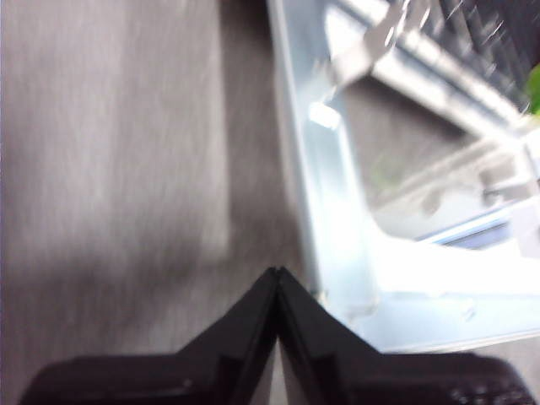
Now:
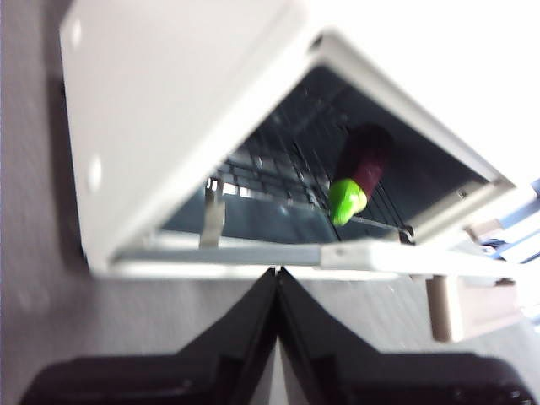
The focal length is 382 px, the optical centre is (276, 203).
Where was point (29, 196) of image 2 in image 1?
out of view
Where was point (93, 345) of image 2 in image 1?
[230, 77]
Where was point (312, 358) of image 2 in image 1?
on the gripper
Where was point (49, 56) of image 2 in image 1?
out of view
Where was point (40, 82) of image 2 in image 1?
out of view
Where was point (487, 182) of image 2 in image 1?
out of view
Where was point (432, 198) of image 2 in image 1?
out of view
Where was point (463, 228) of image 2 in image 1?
out of view
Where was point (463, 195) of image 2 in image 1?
out of view
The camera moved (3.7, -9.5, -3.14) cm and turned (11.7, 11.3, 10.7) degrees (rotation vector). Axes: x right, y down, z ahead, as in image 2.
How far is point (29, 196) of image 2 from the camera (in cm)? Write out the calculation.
In image 1: out of view, so can't triangulate
Estimated depth ≈ 24.2 cm
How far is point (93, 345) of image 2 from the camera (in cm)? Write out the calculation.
In image 1: (230, 77)
Lens distortion: small
Corrected for the turn = (230, 77) rotated by (-11.7, -11.3, -10.7) degrees = (139, 173)
Parallax in y = 173 - 345 = -172 px
Pixels from centre = 173 - 203 = -30 px
Depth = (focal length · move down - pixels from centre · move ahead) / parallax = (382 · (-9.5) - (-30) · (-3.14)) / (-172) = (-3629 - 94.2) / (-172) = -3723.2 / (-172) = 21.6 cm
